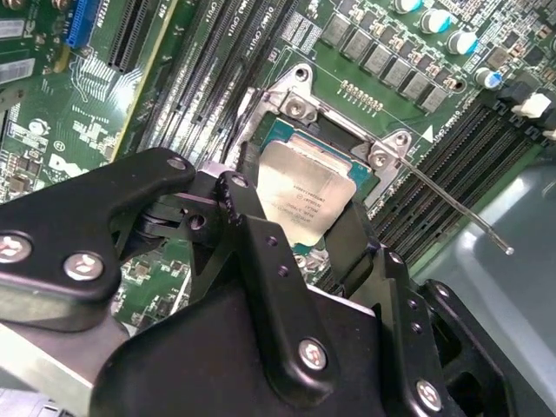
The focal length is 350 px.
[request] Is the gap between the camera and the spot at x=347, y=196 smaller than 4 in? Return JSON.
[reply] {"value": false}
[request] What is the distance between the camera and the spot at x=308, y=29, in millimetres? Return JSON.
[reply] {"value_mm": 141}
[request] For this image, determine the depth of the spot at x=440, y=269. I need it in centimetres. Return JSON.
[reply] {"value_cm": 19.1}
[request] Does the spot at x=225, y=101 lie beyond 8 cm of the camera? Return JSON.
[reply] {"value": true}
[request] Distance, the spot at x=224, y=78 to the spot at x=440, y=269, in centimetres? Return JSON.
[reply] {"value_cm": 15.2}
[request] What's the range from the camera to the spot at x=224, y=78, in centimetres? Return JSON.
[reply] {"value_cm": 14.9}
